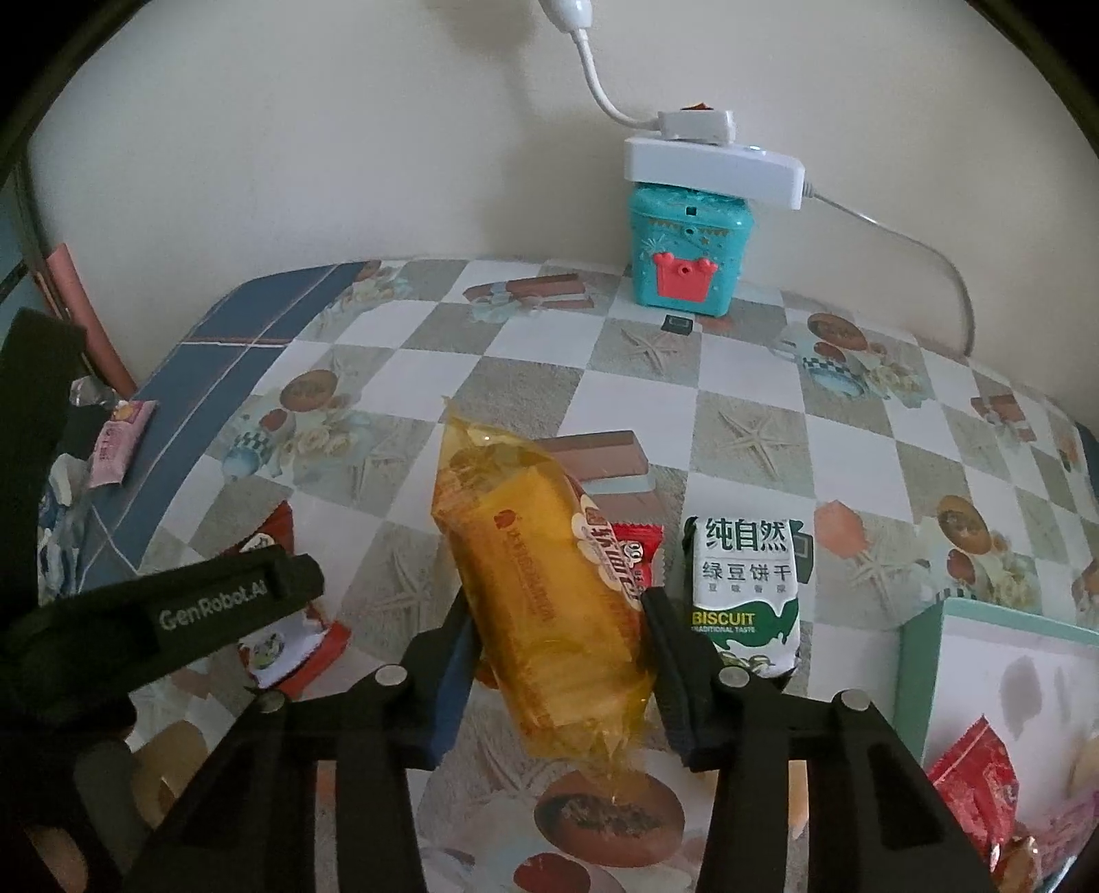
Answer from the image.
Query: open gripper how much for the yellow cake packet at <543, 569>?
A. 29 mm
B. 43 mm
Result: B
